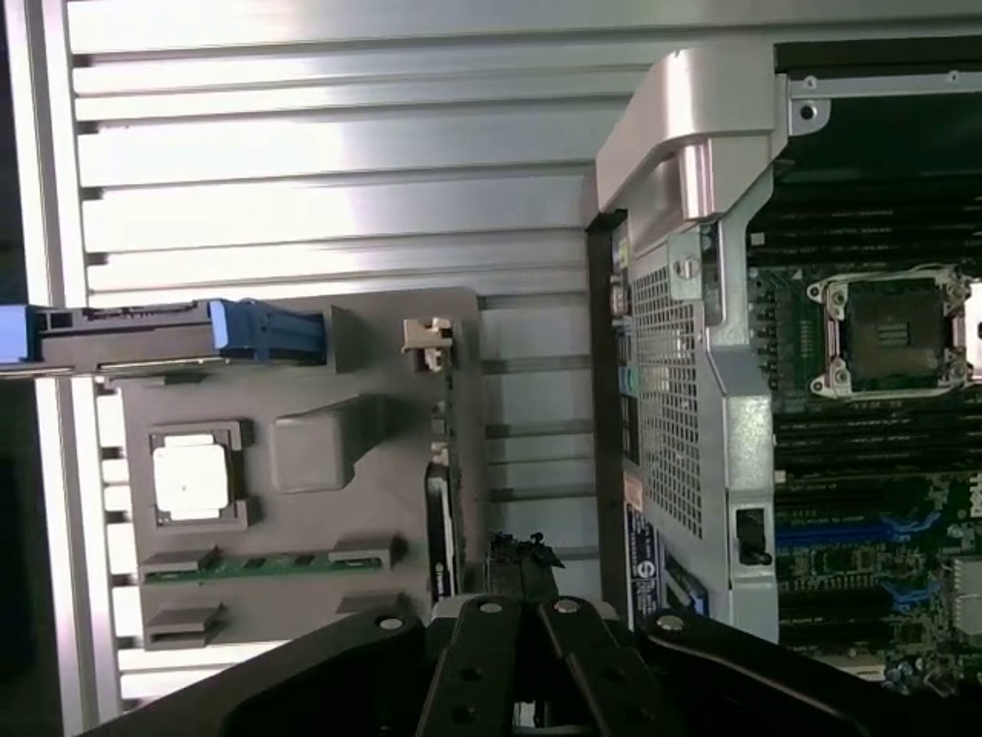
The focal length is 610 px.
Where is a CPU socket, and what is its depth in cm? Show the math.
Location: (895, 323)
Edge pixels: (826, 336), (964, 330)
Apparent span = √((964 - 826)² + (336 - 330)²) = 138 px
Actual span ≈ 8.1 cm
Depth = focal length · actual span / apparent span = 610 · 8.1 / 138 = 35.8 cm
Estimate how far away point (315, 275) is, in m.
0.371
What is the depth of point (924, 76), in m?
0.205
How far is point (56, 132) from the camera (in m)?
0.365
